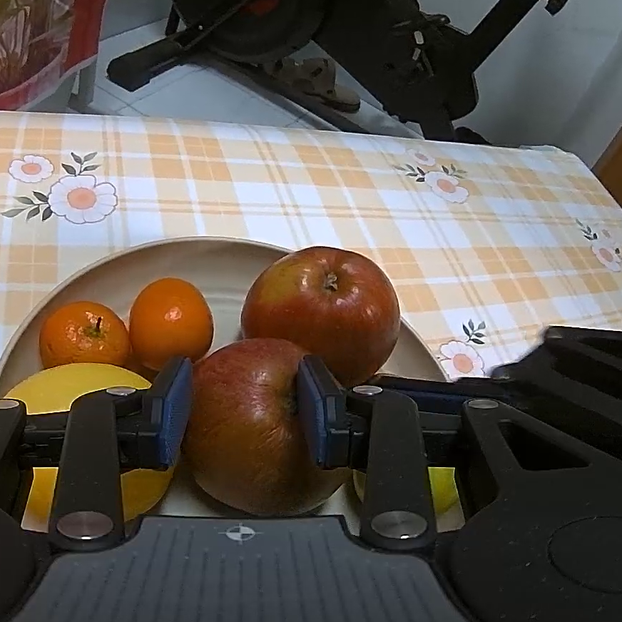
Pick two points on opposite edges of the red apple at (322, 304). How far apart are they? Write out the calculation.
True size ≈ 6.3 cm
Edge pixels: (261, 274), (395, 341)
Size in pixels = √((395 - 261)² + (341 - 274)²) = 150 px
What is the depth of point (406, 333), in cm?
24.2
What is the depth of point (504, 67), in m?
1.192
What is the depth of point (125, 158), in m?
0.320
